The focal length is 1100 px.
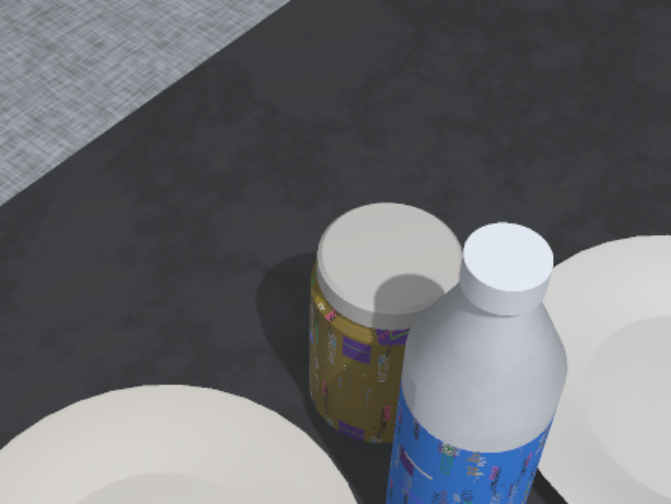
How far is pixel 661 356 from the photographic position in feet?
1.871

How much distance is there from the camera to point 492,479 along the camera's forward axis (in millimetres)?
421

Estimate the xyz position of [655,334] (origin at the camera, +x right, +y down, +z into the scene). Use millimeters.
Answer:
(167, 43, 580)

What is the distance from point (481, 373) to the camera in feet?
1.257

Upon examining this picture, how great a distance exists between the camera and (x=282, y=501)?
0.505 meters

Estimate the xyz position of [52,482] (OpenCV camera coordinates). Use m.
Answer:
(-0.132, 0.107, 0.508)

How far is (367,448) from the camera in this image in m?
0.535

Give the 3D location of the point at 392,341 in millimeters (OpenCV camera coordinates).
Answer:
(24, 38, 469)

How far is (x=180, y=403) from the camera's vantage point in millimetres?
532

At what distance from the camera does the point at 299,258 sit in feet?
2.008

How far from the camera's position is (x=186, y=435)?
0.525 m

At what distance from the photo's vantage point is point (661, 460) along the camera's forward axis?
0.531 meters
